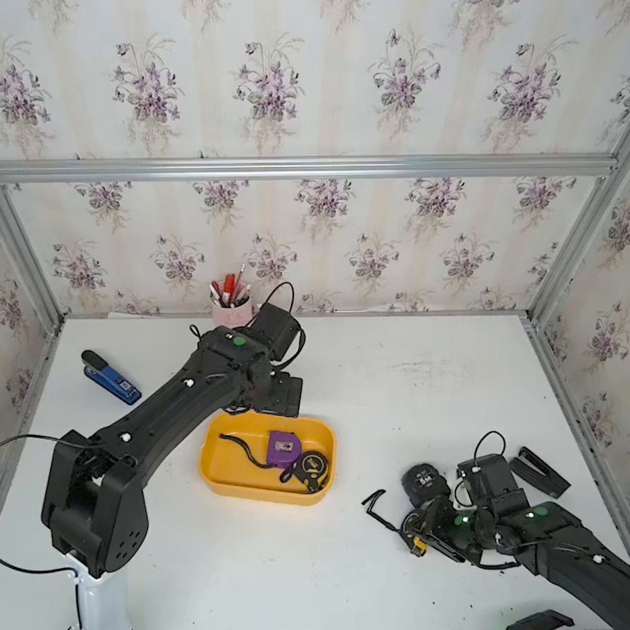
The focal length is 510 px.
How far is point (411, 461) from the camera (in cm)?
96.7
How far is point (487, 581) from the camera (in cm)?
83.9
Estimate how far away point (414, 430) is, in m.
1.037
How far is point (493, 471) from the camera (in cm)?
68.1
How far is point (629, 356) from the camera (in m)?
0.989
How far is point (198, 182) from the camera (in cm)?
101.7
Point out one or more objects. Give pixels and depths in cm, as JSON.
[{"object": "blue stapler", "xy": [100, 372], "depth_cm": 107.7}]
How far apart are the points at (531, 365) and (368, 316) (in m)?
0.388
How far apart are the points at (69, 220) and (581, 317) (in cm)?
112.8
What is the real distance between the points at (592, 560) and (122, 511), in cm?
49.0
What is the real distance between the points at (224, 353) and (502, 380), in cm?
74.7
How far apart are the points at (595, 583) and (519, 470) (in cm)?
45.2
